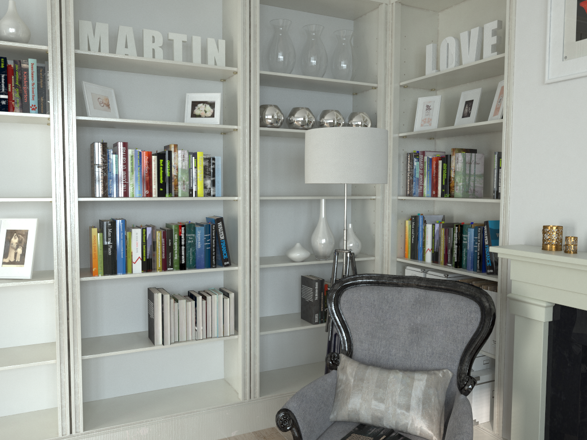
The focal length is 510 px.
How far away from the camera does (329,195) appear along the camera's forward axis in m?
3.52

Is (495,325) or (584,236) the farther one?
(495,325)

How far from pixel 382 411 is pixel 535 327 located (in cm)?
76

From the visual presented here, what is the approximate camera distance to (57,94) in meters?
2.45

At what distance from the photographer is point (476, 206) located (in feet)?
10.4

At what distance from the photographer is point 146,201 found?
3.04 meters

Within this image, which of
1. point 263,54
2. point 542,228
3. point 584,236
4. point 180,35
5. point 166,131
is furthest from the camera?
point 263,54

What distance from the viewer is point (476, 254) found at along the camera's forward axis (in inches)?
111

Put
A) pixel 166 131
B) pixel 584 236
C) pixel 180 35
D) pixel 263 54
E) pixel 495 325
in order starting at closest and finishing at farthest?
pixel 584 236
pixel 495 325
pixel 180 35
pixel 166 131
pixel 263 54

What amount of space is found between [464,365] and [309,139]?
1.27 m

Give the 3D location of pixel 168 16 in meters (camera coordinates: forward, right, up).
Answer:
(3.03, -0.75, 1.21)

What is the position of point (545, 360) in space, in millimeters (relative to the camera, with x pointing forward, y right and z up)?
(2188, 1084, -606)

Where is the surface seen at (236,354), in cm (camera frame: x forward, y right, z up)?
(310, -35, -82)

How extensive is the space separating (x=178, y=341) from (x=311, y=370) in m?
1.04

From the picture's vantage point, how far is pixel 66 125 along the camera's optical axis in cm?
247

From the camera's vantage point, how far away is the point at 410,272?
330 cm

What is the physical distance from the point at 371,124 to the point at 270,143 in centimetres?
67

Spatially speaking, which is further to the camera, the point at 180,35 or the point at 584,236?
the point at 180,35

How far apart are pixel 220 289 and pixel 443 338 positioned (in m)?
1.40

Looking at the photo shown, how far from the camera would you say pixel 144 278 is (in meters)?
3.06

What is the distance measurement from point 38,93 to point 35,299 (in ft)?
3.66

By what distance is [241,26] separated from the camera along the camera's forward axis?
9.32ft

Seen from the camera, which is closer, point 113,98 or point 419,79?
point 113,98
